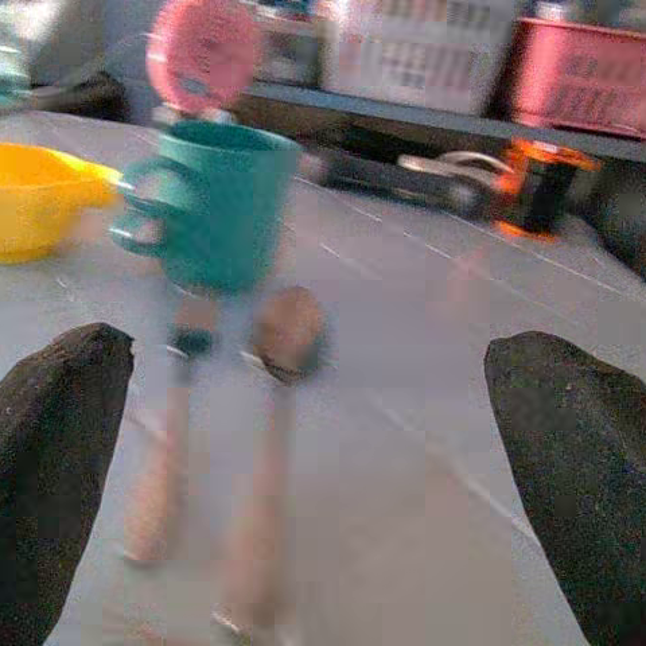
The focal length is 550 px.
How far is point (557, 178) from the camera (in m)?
0.539
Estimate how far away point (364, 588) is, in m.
0.174
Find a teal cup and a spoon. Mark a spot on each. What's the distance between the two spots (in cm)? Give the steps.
Teal cup: pixel (221, 174), depth ≈ 28.3 cm
Spoon: pixel (290, 329), depth ≈ 28.2 cm
Difference across the image ≈ 8.8 cm
Depth difference = 28.3 - 28.2 = 0.1 cm
Distance = sqrt(difference across the image^2 + depth difference^2) = sqrt(8.8^2 + 0.1^2) = 8.8 cm
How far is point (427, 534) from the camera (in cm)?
19.8
